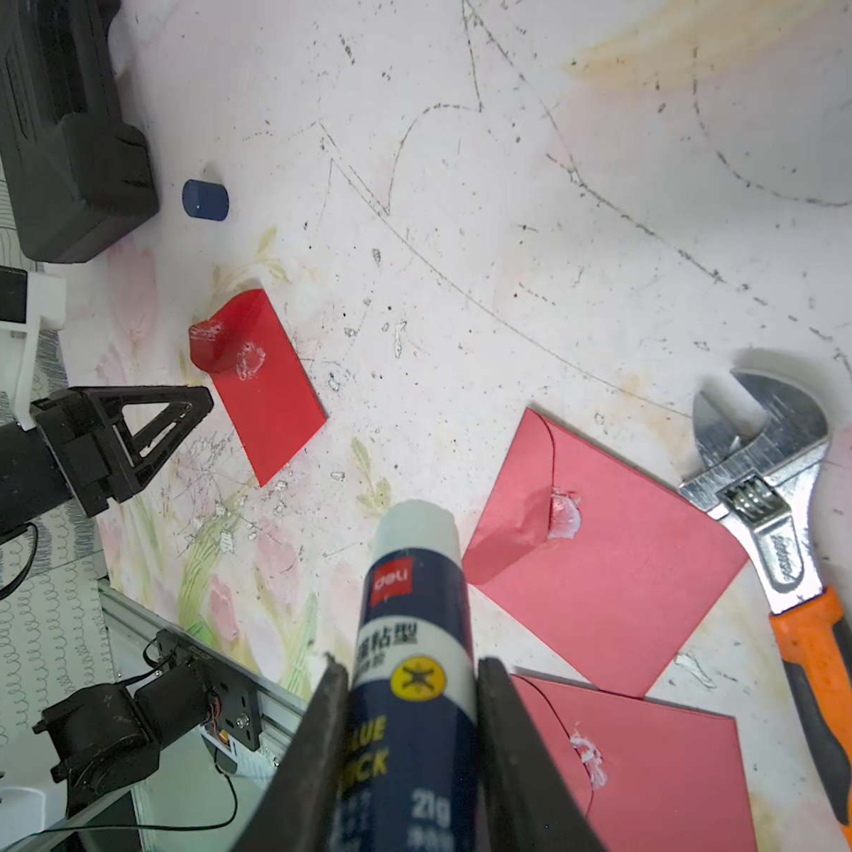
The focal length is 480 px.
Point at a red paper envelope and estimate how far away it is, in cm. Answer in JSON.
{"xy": [661, 794], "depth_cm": 23.9}
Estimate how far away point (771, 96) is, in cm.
16.9
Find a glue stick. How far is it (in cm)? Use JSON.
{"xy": [410, 767], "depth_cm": 6.8}
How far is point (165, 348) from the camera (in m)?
0.473
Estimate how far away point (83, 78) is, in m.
0.389
